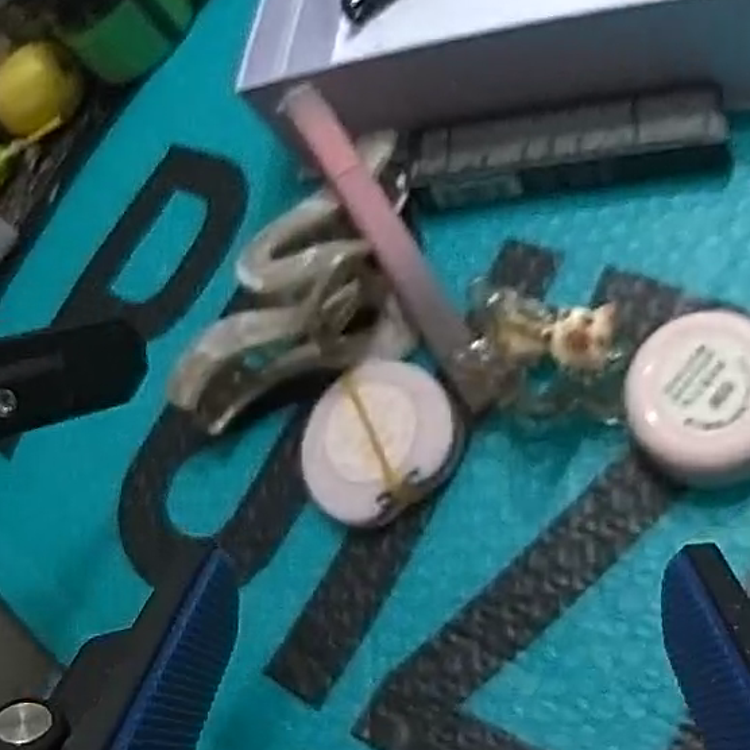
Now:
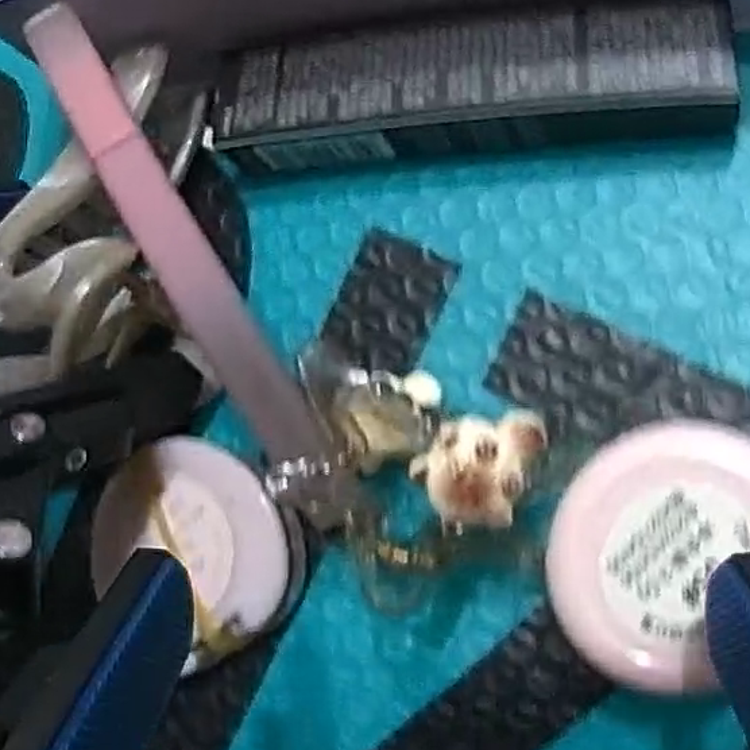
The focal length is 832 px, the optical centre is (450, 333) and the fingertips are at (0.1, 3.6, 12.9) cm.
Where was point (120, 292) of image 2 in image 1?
[349, 281]
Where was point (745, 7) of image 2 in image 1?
[732, 91]
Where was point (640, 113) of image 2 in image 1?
[669, 154]
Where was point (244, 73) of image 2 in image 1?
[424, 142]
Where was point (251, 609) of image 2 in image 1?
[426, 464]
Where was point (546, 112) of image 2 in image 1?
[613, 156]
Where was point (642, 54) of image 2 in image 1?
[669, 120]
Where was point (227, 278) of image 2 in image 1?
[422, 252]
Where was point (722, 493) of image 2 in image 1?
[731, 343]
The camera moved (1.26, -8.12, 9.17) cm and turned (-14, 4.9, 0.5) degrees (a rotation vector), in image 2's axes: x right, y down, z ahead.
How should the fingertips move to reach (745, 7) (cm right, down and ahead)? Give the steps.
In image 1: (732, 91)
Lens distortion: large, but it has little effect on this depth
With the camera's turn undone = (732, 91) rotated by (14, -4.9, -0.5) degrees = (677, -144)
Shift in y = -144 - 7 = -151 px
Pixels from centre = -144 - 333 = -477 px
Depth = (focal length · move down - pixels from centre · move ahead) / shift = (832 · (-8.12) - (-477) · 9.17) / (-151) = (-6755.84 - (-4374.09)) / (-151) = -2381.75 / (-151) = 15.8 cm
Right of the camera ≈ 6.2 cm
Down from the camera ≈ -6.9 cm
From the fingertips = (right, down, depth) - fingertips = (6.2, -6.9, 15.8) - (0.1, 3.6, 12.9) = (6.1, -10.5, 2.9) cm
Between the fingers? no
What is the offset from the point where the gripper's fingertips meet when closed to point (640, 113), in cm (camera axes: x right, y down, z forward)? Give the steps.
In image 1: (669, 154)
Lens distortion: small
With the camera's turn undone = (669, 154) rotated by (14, -4.9, -0.5) degrees = (607, -71)
Shift in y = -71 - 113 = -184 px
Pixels from centre = -71 - 333 = -404 px
Depth = (focal length · move down - pixels from centre · move ahead) / shift = (832 · (-8.12) - (-404) · 9.17) / (-184) = (-6755.84 - (-3704.68)) / (-184) = -3051.16 / (-184) = 16.6 cm
Right of the camera ≈ 4.0 cm
Down from the camera ≈ -4.6 cm
From the fingertips = (right, down, depth) - fingertips = (4.0, -4.6, 16.6) - (0.1, 3.6, 12.9) = (3.9, -8.2, 3.7) cm
Between the fingers? no
